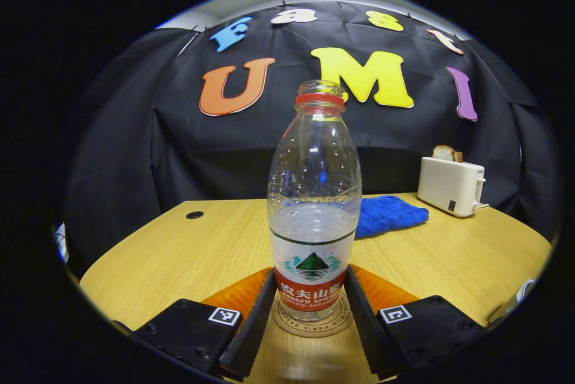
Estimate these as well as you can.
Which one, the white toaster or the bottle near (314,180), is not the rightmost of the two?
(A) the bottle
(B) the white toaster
(A) the bottle

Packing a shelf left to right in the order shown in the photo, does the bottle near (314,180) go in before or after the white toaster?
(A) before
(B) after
(A) before

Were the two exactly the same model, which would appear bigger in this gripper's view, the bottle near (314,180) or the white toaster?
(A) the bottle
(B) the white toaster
(A) the bottle

